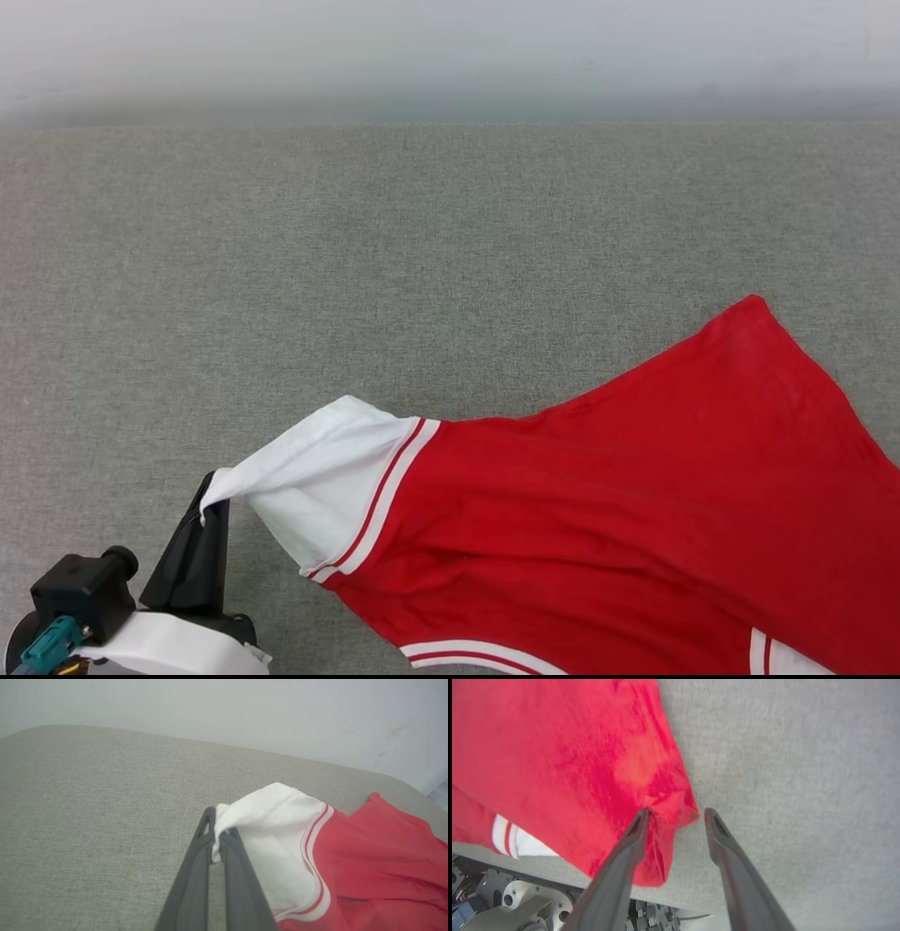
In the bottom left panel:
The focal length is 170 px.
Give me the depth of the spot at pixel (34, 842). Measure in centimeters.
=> 15.5
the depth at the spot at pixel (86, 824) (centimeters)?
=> 18.1
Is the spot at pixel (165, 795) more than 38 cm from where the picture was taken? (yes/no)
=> No
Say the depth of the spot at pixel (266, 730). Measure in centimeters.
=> 58.2
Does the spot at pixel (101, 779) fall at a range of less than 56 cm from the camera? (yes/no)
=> Yes
